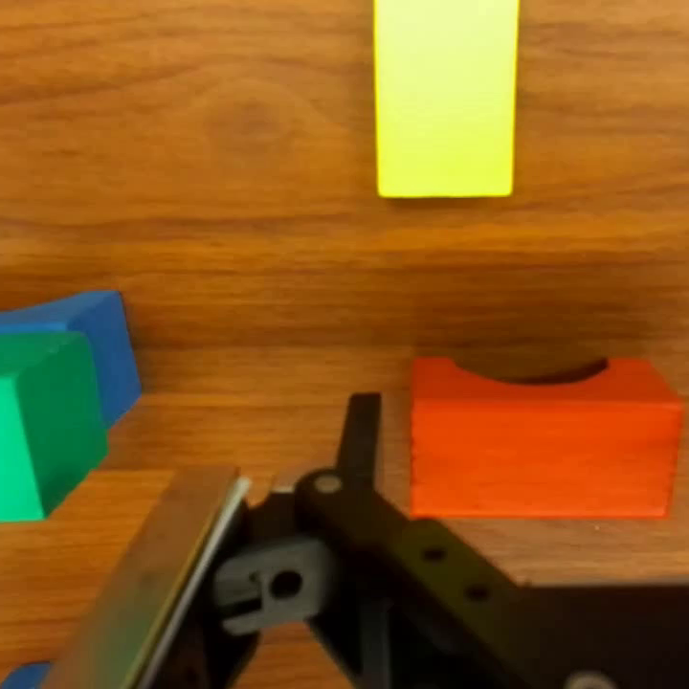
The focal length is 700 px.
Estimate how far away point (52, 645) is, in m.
0.223
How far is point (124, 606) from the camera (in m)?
0.088
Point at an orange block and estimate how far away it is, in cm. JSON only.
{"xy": [528, 451], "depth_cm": 16.0}
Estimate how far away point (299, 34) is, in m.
0.163
